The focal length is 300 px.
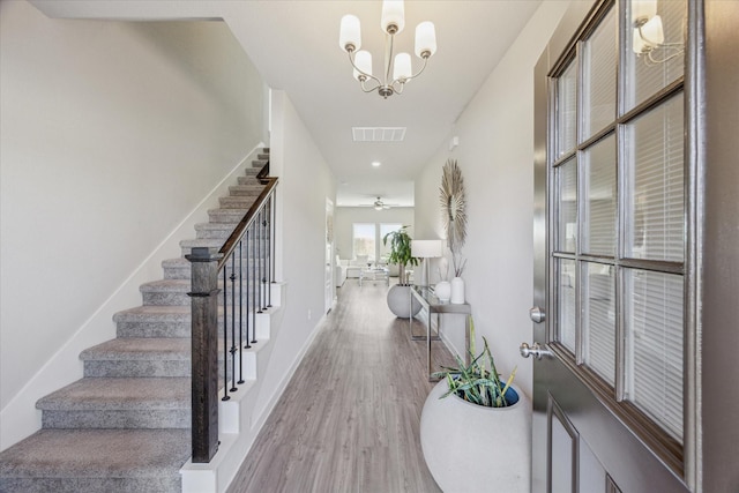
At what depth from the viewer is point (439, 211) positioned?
4152mm

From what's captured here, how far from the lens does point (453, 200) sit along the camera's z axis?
3.33 m

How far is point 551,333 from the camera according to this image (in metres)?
1.01

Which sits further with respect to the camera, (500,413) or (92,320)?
(92,320)

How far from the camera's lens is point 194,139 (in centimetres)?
313

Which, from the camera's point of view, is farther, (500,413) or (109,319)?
(109,319)

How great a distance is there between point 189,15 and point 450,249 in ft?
9.75

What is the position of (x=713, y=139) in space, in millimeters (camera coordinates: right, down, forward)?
(491, -154, 432)

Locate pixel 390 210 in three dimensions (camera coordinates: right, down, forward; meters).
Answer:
(0.85, -1.43, 12.09)

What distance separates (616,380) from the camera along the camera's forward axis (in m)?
0.68

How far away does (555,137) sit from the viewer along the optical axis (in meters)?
1.01

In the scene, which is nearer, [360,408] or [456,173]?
[360,408]

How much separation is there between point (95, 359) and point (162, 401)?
0.68 metres

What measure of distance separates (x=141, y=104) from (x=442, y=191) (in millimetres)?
3098

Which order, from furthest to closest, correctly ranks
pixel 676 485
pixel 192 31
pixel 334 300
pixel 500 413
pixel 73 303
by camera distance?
pixel 334 300, pixel 192 31, pixel 73 303, pixel 500 413, pixel 676 485

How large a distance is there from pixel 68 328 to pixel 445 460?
7.66ft

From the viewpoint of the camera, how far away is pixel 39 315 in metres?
1.71

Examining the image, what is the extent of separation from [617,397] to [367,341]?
3.42 metres

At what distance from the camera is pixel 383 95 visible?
1763 mm

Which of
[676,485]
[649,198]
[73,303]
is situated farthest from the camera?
[73,303]

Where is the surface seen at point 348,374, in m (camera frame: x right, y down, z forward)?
(-0.21, 1.24, 2.92)

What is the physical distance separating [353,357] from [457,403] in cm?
209

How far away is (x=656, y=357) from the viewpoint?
0.60 meters
